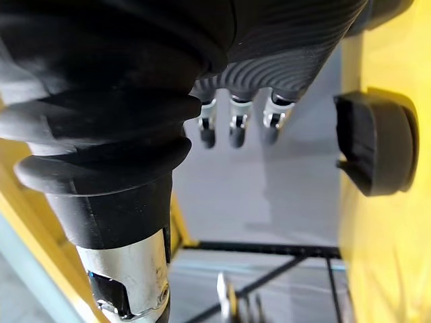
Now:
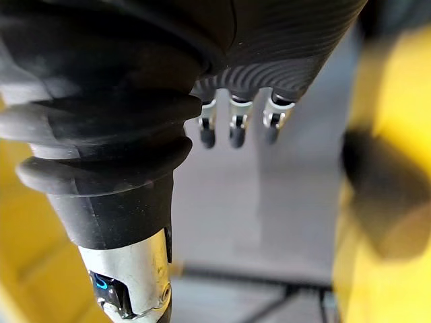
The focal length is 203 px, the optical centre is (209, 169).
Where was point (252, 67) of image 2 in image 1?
on the gripper
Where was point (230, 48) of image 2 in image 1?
on the gripper
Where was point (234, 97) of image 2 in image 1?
on the gripper
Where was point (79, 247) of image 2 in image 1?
on the gripper
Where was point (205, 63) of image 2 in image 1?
on the gripper
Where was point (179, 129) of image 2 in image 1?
on the gripper
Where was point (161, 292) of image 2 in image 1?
on the gripper
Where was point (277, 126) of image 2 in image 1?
on the gripper
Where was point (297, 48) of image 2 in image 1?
on the gripper
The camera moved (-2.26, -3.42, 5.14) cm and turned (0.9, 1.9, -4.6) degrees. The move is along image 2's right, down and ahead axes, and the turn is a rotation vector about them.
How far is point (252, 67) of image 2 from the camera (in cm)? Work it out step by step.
Match in image 1: it moves with the camera, so can't triangulate
Estimated depth ≈ 8.5 cm
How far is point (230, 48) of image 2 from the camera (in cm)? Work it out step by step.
Match in image 1: it moves with the camera, so can't triangulate
Estimated depth ≈ 7.0 cm
